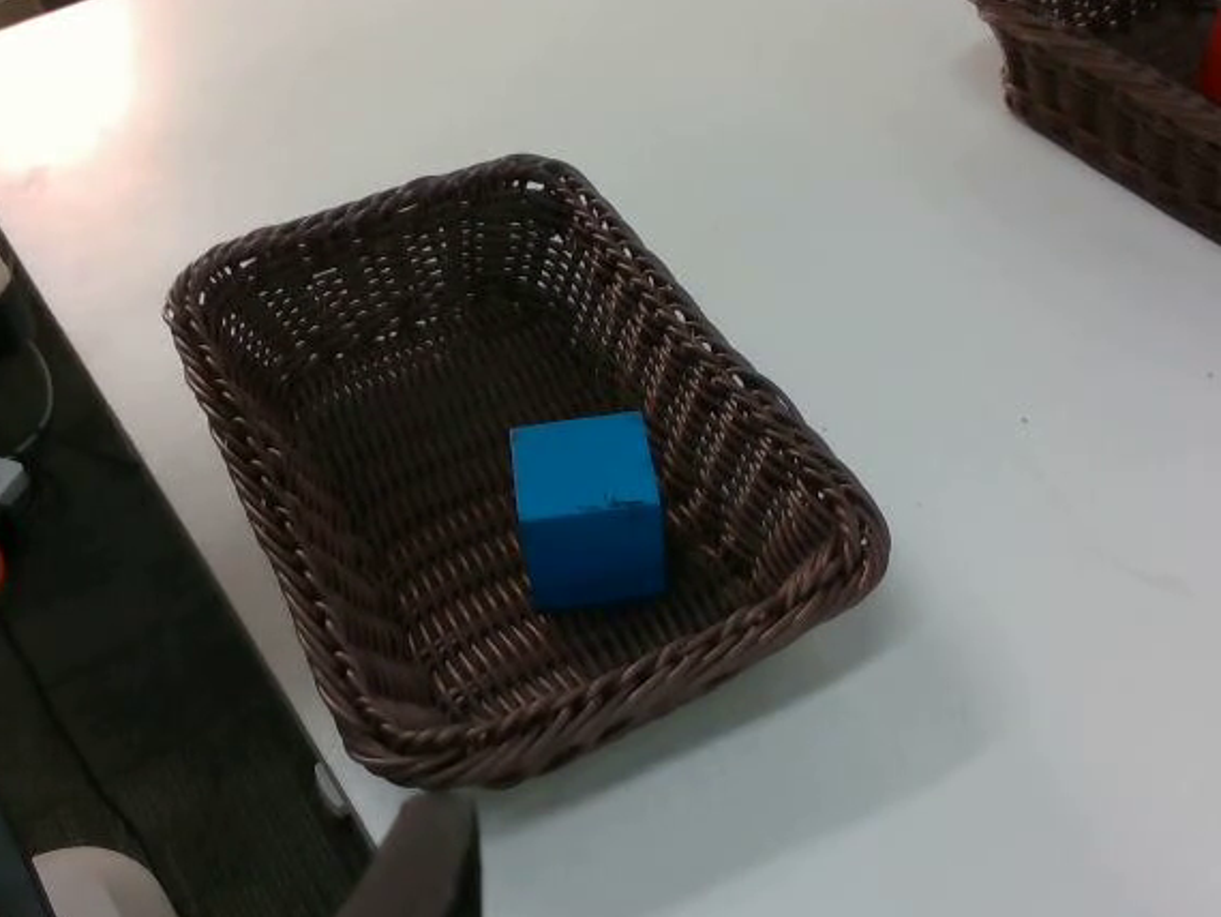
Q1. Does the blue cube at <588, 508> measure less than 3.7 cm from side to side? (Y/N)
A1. N.

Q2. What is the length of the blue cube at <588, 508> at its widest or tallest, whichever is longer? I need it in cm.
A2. At its longest, the blue cube at <588, 508> measures roughly 6.9 cm.

